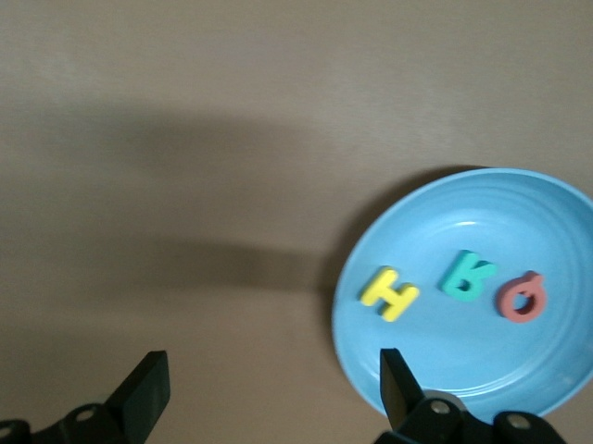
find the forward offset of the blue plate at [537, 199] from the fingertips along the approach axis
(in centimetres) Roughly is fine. 8 centimetres
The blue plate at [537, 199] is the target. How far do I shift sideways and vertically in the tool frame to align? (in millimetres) Right 169 millimetres, up 67 millimetres
